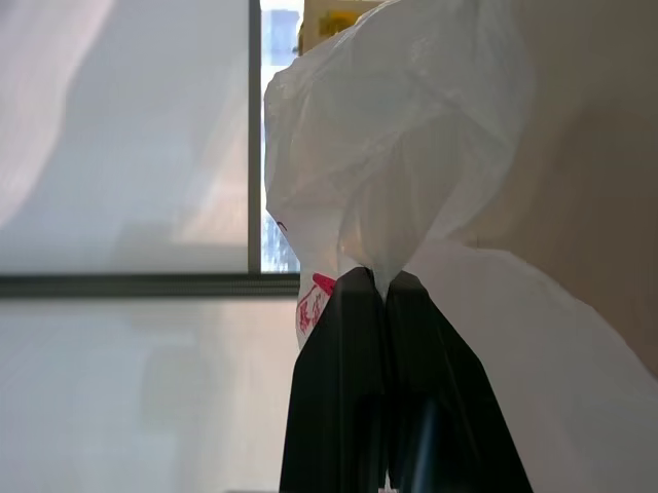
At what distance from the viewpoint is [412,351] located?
6.7 cm

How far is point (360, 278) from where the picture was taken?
0.274 feet

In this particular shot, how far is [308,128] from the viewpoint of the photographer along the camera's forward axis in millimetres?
132

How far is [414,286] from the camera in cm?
8.3

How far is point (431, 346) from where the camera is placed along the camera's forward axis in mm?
68

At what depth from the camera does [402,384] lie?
0.206 feet

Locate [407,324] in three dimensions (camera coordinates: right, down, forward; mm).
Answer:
(14, 14, 72)

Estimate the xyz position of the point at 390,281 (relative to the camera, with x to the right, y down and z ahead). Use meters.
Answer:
(0.013, 0.007, 0.086)

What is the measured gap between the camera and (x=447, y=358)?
67mm

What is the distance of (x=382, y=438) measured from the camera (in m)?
0.06

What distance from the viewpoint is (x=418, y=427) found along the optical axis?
0.206 feet
